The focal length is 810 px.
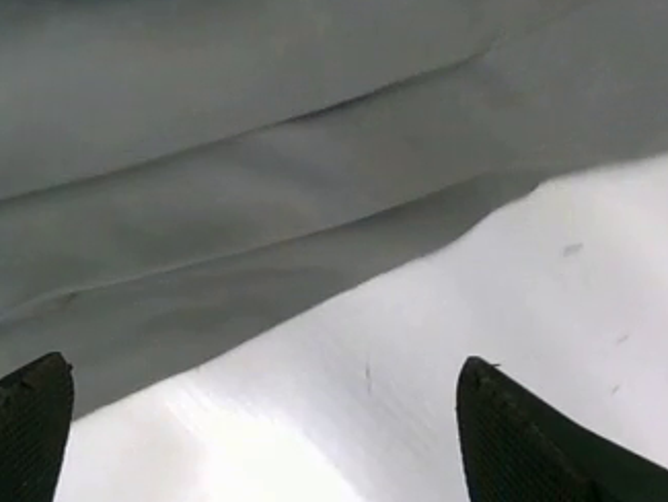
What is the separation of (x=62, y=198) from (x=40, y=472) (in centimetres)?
19.4

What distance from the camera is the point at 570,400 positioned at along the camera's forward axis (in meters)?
0.353

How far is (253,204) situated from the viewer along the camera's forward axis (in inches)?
12.27

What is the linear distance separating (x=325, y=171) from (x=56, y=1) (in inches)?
4.54

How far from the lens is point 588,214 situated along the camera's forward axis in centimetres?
33.0

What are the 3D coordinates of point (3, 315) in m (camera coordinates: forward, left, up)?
(0.319, 0.134, -0.026)

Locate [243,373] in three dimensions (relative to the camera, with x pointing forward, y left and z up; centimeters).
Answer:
(34.1, 3.9, -5.2)

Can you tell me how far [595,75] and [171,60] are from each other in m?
0.160

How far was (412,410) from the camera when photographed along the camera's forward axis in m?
0.350

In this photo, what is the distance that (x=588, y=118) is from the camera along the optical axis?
0.319 m

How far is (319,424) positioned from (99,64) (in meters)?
0.174

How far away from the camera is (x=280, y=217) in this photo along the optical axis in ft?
1.028

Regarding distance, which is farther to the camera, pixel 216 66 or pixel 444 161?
pixel 444 161

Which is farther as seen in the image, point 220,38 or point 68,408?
point 220,38

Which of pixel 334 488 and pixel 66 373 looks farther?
pixel 334 488

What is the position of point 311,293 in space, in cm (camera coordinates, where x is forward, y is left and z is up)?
(32.9, 1.0, -1.7)

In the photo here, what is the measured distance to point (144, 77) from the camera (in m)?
0.287

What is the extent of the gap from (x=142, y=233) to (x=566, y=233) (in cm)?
16.9

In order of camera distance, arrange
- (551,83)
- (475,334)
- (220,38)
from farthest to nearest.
(475,334) > (551,83) > (220,38)

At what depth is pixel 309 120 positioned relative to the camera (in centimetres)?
30.5

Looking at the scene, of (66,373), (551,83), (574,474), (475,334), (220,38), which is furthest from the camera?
(475,334)

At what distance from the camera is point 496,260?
0.333m
